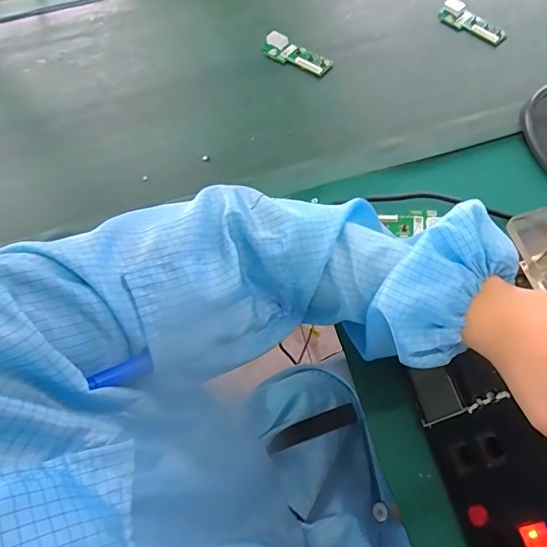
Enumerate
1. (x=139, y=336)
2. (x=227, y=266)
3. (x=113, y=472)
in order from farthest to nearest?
(x=227, y=266), (x=139, y=336), (x=113, y=472)

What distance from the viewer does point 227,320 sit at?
30.3cm

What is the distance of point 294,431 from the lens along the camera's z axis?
55.0cm

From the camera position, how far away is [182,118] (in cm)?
56.9

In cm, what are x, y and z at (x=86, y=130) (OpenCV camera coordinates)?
(-22.4, -17.7, 58.1)

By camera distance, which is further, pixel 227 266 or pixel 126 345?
pixel 227 266

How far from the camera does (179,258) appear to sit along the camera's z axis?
11.18 inches

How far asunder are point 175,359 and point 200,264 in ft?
0.205

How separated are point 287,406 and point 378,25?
539 millimetres

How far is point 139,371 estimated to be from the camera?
27.1cm

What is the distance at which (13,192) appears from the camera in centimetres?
56.6

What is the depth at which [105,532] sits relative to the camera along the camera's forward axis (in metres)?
0.193

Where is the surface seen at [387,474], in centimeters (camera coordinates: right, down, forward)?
(10.2, 17.7, 37.1)

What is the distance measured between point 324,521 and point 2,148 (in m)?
0.583

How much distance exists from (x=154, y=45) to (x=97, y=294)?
51.9cm

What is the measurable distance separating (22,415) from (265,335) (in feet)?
0.556

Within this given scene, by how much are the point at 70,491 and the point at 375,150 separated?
42.9 centimetres

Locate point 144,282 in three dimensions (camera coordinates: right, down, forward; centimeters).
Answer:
(-7.2, 0.6, 26.9)

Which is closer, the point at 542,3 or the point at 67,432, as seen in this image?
the point at 67,432

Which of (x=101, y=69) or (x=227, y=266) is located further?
(x=101, y=69)

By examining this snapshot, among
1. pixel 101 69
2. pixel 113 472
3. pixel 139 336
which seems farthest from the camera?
pixel 101 69

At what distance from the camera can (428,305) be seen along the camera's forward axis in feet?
0.847

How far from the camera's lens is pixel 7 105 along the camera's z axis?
618mm
